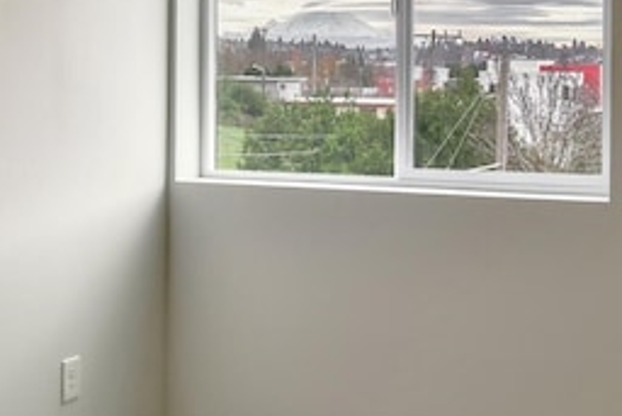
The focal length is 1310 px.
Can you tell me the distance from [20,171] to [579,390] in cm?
165

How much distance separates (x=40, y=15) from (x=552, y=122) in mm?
1482

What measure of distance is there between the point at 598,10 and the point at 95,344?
1.77m

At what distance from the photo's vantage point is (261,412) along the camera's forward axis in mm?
4120

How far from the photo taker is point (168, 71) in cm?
421

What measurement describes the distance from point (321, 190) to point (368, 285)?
1.04 feet

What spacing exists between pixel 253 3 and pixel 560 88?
42.1 inches

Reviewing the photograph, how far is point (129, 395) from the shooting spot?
13.6ft

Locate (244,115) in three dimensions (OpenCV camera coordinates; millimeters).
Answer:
(-216, -301, 4272)

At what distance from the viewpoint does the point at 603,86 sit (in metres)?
3.68

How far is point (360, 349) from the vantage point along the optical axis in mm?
3951

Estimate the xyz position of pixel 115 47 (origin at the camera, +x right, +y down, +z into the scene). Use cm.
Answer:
(-59, -48, 396)

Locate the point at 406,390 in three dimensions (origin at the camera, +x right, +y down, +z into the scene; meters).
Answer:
(0.28, 0.53, 3.90)

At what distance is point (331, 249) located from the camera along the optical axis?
13.0 ft

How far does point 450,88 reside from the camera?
392 cm

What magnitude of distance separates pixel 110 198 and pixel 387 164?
84cm

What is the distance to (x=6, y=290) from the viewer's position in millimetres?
3620

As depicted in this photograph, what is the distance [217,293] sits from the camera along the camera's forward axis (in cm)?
417
